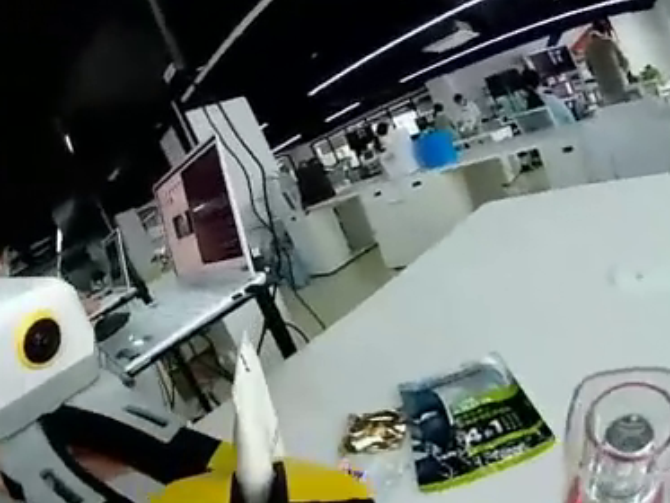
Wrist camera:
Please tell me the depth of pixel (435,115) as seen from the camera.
5.1 m.

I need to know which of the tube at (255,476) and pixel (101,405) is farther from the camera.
Pixel (101,405).

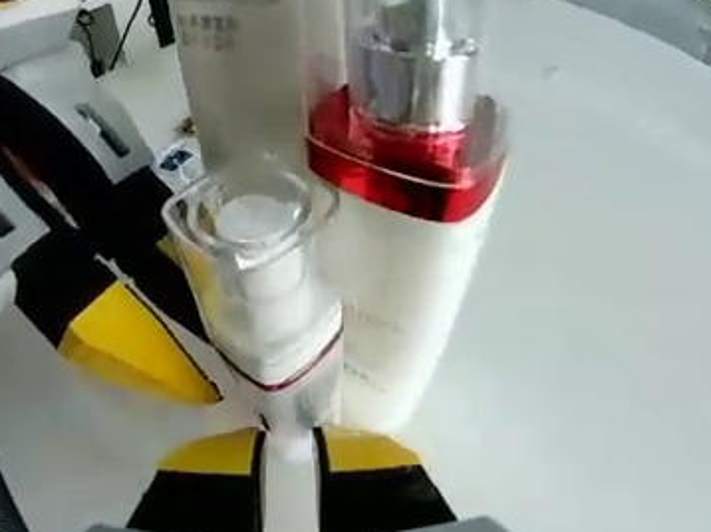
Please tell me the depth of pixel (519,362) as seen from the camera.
0.2 m.

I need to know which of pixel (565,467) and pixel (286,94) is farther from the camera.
Pixel (565,467).

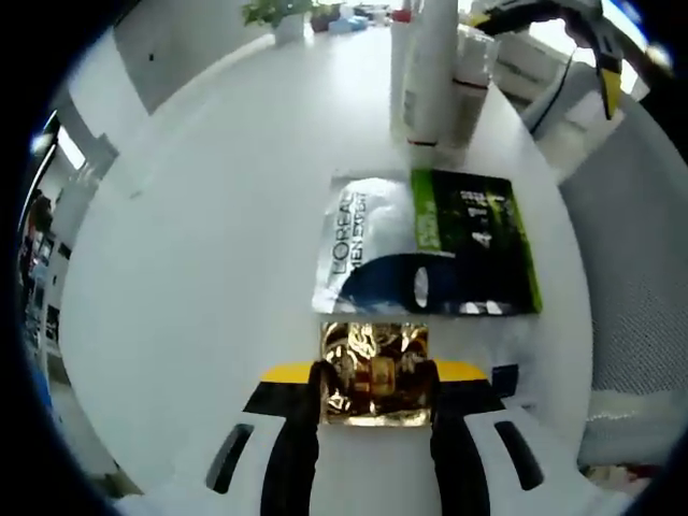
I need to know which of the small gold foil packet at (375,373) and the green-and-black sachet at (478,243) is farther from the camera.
The green-and-black sachet.

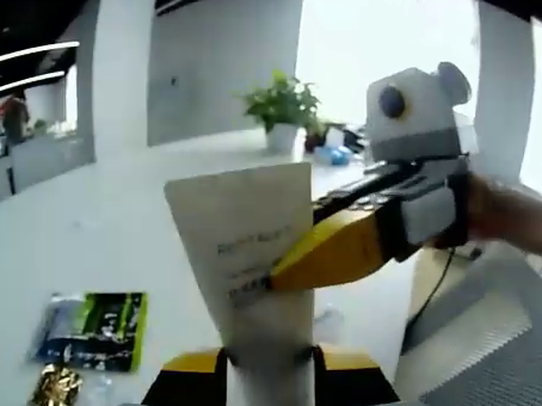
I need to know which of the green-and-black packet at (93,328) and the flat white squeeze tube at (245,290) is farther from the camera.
The green-and-black packet.

